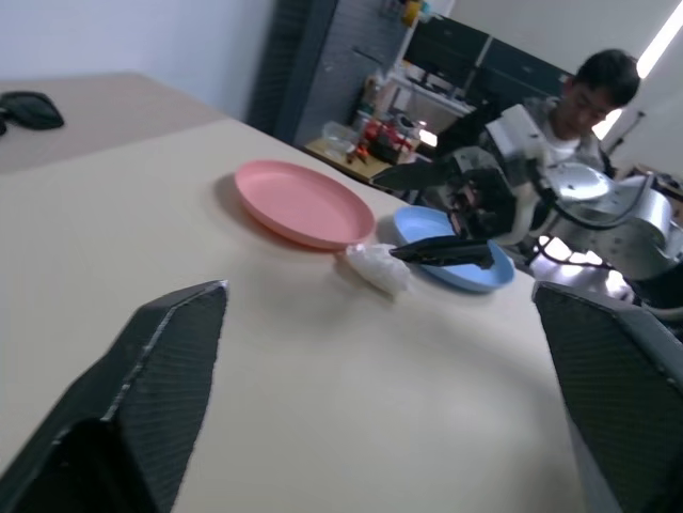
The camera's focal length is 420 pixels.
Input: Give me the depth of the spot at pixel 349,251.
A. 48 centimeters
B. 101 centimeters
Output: A
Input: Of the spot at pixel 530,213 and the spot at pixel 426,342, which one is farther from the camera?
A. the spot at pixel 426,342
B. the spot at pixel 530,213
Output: A
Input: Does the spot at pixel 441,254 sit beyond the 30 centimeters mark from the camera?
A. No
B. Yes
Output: B
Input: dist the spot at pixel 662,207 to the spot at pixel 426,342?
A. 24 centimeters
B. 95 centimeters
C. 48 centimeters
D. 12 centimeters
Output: A
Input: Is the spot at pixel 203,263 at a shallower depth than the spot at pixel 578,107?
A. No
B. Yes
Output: B
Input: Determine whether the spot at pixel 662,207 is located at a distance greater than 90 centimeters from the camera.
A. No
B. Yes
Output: A
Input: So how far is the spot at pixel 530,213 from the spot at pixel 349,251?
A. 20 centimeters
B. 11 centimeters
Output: A
